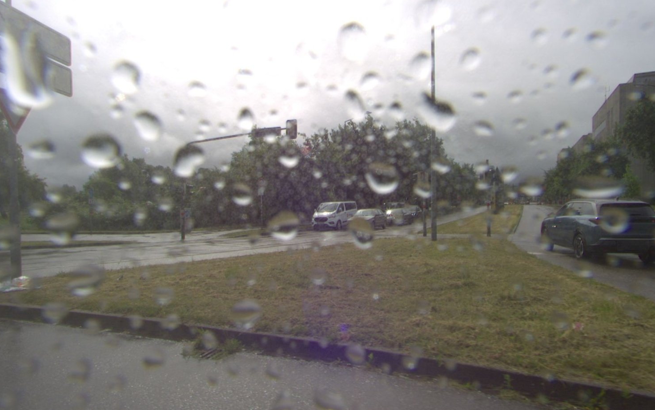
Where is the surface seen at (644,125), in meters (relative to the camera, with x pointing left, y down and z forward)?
(-25.53, -6.11, 35.70)

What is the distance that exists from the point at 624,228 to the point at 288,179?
1247 inches

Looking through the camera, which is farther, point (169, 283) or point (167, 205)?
point (167, 205)

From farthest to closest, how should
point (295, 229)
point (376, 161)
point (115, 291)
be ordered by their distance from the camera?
point (376, 161), point (295, 229), point (115, 291)

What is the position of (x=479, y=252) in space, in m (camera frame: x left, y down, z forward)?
(-4.24, 1.27, 12.31)

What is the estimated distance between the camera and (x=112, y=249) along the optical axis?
734 inches

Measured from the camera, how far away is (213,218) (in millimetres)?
35443

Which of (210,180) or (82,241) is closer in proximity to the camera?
(82,241)

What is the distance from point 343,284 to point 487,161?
15322 millimetres

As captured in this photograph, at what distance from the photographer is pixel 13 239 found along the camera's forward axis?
2345 cm

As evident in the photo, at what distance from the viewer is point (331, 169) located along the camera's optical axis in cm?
3835

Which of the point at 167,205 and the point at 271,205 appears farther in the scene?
the point at 271,205

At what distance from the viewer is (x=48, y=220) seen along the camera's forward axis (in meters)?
33.9

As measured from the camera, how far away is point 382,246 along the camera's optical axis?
14535mm

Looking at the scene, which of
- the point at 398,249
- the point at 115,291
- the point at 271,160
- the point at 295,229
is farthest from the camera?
the point at 271,160

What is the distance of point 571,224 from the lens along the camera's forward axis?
42.2 ft

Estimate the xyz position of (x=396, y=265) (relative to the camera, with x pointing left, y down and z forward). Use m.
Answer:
(-1.53, 1.30, 9.68)

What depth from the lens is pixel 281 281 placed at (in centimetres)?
796

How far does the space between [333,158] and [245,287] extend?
29837 millimetres

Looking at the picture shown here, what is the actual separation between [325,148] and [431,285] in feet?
103

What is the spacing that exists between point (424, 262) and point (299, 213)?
3535cm

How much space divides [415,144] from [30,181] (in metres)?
48.4

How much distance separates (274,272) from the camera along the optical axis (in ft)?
28.7
